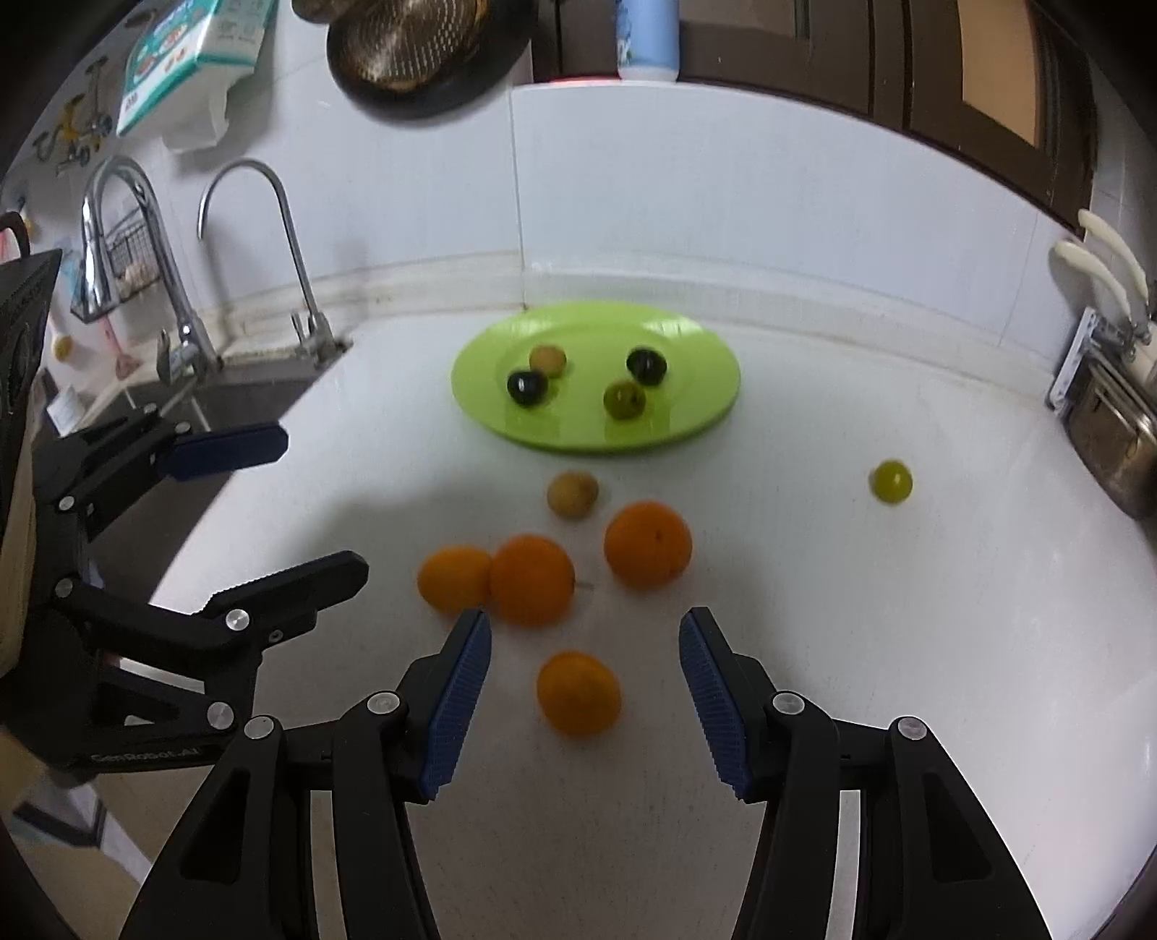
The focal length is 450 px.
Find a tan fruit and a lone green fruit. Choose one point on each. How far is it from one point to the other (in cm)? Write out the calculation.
Tan fruit: at (570, 494), depth: about 22.9 cm
Lone green fruit: at (891, 482), depth: about 23.3 cm
Offset in the image plane: about 20.1 cm
Depth offset = 23.3 - 22.9 = 0.4 cm
Total distance = sqrt(offset in the image plane^2 + depth offset^2) = sqrt(20.1^2 + 0.4^2) = 20.1 cm
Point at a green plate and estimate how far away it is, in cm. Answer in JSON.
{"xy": [693, 347], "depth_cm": 34.8}
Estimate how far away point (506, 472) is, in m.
0.271
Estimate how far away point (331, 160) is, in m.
0.333
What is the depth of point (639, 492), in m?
0.256
